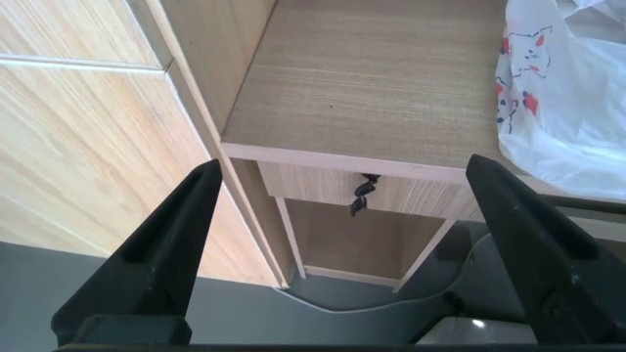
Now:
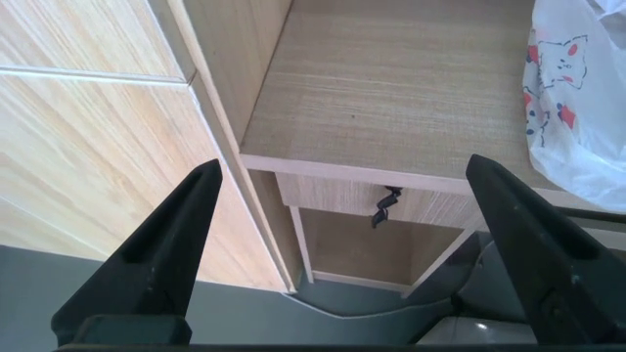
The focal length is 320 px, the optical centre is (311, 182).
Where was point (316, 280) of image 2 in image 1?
[308, 275]
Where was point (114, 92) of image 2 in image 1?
[96, 80]
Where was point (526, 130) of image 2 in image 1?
[497, 118]
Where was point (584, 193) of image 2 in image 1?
[548, 177]
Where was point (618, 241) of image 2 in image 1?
[592, 228]
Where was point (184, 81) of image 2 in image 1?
[160, 68]
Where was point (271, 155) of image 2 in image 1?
[250, 144]
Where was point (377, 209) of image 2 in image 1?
[355, 197]
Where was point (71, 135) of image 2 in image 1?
[58, 124]
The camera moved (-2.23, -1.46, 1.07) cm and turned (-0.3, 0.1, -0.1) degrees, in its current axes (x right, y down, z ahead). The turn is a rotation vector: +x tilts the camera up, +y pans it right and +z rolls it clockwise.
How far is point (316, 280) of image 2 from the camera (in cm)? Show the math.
Same point in image 1: (308, 275)
Lens distortion: small
Without the rotation = (308, 275) rotated by (0.3, -0.1, 0.1) degrees = (307, 273)
Shift in x = 307 - 316 = -9 px, too small to triangulate
Estimated depth ≈ 85.3 cm
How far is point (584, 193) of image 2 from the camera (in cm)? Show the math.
Same point in image 1: (548, 177)
Lens distortion: small
Without the rotation = (548, 177) rotated by (0.3, -0.1, 0.1) degrees = (547, 176)
Shift in x = 547 - 584 = -37 px
Pixels from centre = 547 - 311 = 236 px
Depth = (focal length · move right - pixels from centre · move ahead) / shift = (320 · (-2.23) - 236 · 1.07) / (-37) = (-713.6 - 252.52) / (-37) = -966.12 / (-37) = 26.1 cm
